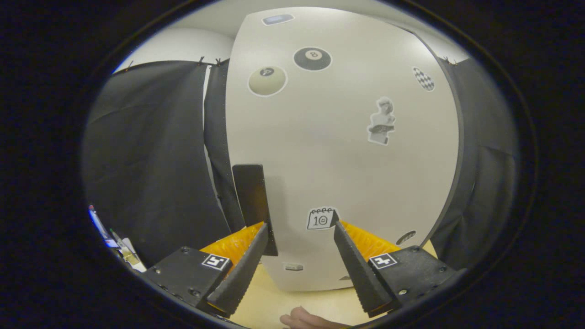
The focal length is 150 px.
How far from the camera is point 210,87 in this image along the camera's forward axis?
0.645 m

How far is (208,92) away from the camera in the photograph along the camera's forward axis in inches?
25.91

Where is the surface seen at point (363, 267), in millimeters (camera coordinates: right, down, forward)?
(40, 67, 65)

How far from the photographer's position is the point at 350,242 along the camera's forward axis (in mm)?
101

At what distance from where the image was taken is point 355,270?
76 millimetres

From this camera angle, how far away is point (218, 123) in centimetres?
71.7

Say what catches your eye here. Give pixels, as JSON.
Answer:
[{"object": "cabinet door", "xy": [338, 151]}, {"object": "black eight-ball", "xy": [312, 59]}, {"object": "small blue label", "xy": [278, 19]}, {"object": "light wooden floor", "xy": [274, 306]}, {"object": "cream ball", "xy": [267, 80]}, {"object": "calendar sticker", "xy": [321, 218]}]

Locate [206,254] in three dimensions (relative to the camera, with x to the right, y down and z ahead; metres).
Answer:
(-0.058, 0.061, 0.067)

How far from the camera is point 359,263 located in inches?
2.81

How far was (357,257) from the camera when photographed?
0.258 ft

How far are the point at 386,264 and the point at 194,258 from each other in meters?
0.115

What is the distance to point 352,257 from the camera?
86 mm
